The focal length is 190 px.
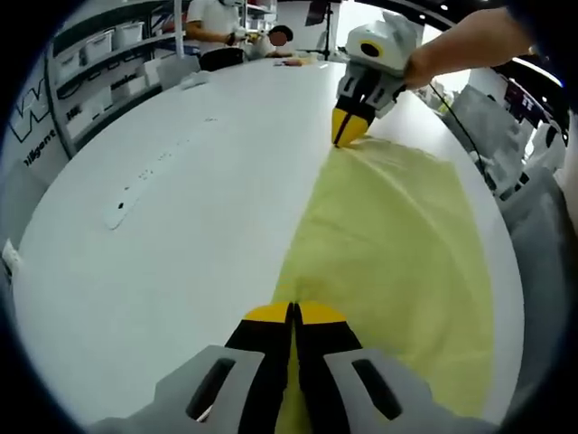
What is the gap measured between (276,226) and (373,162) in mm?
154

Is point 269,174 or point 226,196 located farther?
point 269,174

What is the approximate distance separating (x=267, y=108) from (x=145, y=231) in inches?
12.08

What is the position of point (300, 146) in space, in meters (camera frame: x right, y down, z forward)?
(0.010, -0.094, 0.243)

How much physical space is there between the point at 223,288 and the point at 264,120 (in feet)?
0.899

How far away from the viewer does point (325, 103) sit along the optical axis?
1.225ft

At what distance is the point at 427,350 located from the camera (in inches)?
3.59

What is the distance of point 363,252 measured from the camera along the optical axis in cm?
14.5

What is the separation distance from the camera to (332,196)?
183 millimetres

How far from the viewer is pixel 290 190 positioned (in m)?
0.188

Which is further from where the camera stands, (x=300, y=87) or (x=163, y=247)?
(x=300, y=87)

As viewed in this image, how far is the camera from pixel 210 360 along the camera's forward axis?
1.91 inches

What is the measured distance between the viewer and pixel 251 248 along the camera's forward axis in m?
0.147

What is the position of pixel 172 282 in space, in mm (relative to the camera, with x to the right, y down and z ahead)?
(-94, 51, 122)

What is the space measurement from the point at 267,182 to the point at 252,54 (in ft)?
6.316

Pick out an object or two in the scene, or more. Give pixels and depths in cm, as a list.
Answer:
- white table (181,199): 17.6 cm
- yellow cloth (397,244): 15.2 cm

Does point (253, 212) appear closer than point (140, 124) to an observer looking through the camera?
Yes

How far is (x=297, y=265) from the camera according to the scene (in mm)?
137
